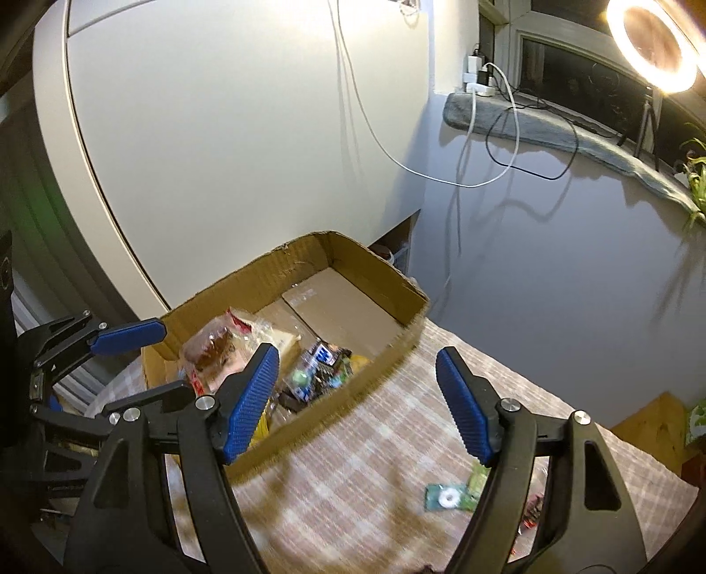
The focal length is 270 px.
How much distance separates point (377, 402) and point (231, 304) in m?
0.189

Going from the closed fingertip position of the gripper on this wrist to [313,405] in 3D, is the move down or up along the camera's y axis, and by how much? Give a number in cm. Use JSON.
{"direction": "down", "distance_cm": 5.1}

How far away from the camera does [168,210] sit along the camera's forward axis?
9.71 inches

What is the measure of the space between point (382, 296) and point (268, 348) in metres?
0.204

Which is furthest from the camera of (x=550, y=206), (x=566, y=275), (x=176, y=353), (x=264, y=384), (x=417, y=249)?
(x=417, y=249)

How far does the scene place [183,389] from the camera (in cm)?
10.8

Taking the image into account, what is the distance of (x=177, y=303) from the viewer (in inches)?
11.96

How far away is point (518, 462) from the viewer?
0.155 feet

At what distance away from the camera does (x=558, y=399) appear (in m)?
0.206

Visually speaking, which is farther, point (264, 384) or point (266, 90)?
point (266, 90)

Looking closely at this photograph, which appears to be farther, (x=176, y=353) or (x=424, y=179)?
(x=424, y=179)

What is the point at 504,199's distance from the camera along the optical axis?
0.525 metres

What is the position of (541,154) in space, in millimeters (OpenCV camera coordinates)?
(368, -245, 404)

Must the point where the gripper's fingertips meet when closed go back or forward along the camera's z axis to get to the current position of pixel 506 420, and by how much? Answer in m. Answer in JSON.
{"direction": "back", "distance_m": 0.065}

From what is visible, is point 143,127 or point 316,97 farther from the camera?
point 316,97

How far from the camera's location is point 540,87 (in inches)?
29.84

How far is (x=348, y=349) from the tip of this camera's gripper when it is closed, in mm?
144

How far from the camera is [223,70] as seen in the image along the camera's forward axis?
0.206 meters

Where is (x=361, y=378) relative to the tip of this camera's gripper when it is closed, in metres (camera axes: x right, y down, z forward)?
(0.004, 0.042, 0.076)

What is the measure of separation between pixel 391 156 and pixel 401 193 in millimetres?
115

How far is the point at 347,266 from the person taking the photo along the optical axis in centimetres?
33.4

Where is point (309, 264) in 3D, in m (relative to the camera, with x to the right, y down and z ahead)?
(-0.057, -0.018, 0.336)

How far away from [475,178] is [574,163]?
24.0cm

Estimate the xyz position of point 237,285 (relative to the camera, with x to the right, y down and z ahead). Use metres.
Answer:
(-0.131, 0.008, 0.283)

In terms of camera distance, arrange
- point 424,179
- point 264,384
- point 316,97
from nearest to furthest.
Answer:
point 264,384, point 316,97, point 424,179

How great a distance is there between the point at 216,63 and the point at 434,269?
2.450 ft

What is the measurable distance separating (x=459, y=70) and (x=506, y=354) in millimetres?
843
